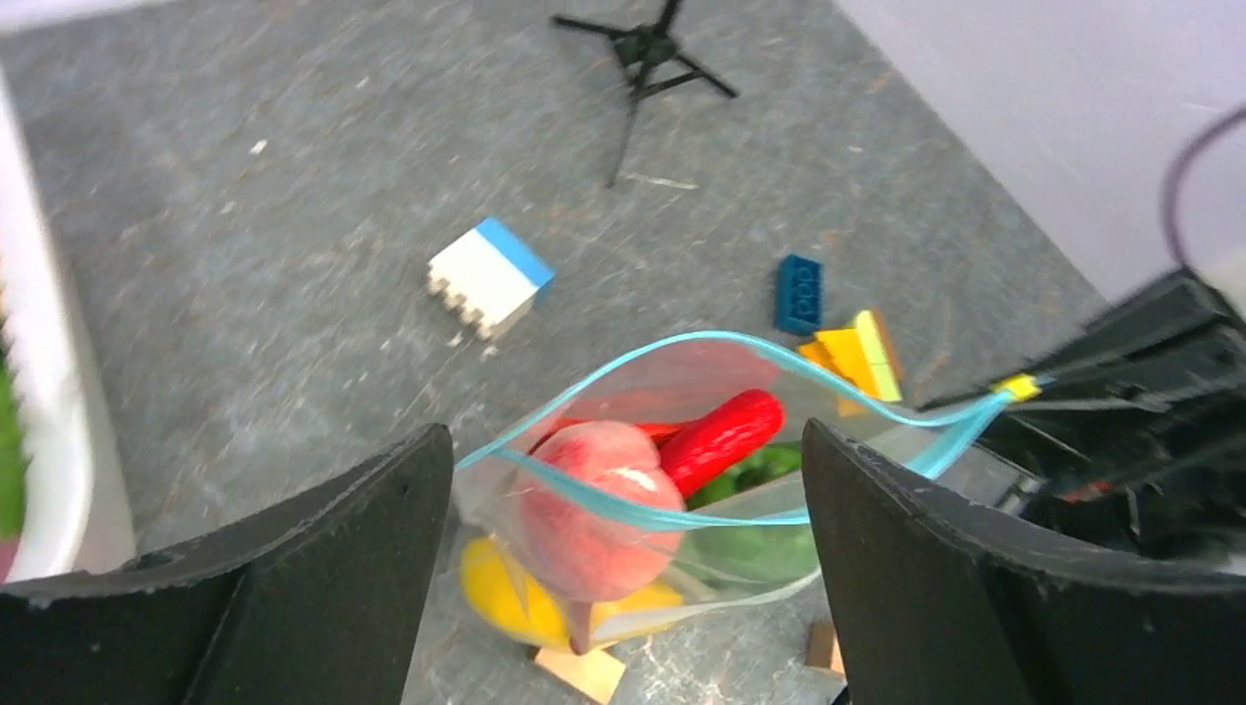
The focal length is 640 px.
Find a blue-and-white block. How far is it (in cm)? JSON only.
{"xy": [491, 275], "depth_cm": 43.6}
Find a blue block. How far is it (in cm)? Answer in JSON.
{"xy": [798, 287], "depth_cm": 52.9}
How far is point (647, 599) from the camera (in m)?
0.27
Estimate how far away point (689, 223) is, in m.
0.55
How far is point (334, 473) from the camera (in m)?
0.39
